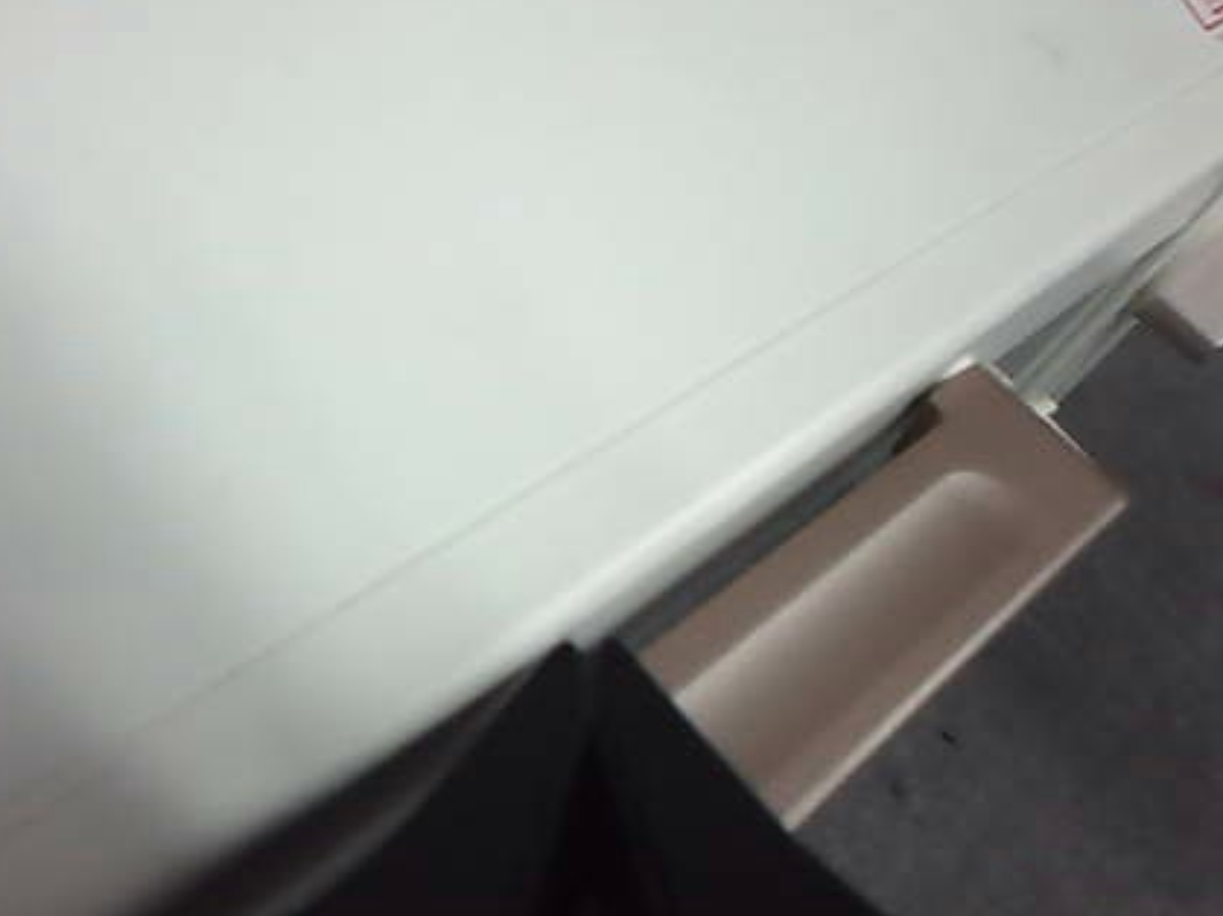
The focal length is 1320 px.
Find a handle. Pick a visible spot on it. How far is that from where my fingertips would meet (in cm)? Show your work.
Where the fingertips would meet: pixel (601, 679), depth ≈ 12.3 cm
Handle: pixel (894, 596), depth ≈ 14.7 cm
Forward = object depth − fingertip depth = 14.7 − 12.3 = 2.4 cm
Right of the fingertips ≈ 3.3 cm
Down from the fingertips ≈ -0.4 cm
Total distance = √(forward² + right² + down²) = √(2.4² + 3.3² + (-0.4)²) = 4.1 cm
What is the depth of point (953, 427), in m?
0.17
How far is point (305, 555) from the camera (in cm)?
12.0
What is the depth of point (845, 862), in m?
0.34
